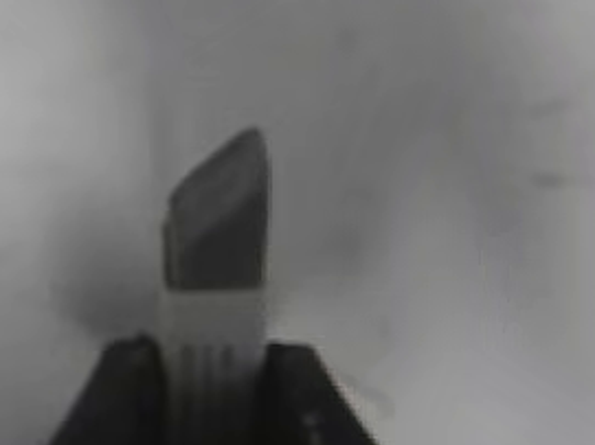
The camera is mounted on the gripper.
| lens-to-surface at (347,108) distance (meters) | 0.14 |
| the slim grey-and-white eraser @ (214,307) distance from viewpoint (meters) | 0.11 |
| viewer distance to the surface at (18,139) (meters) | 0.13 |
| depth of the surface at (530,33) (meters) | 0.14 |
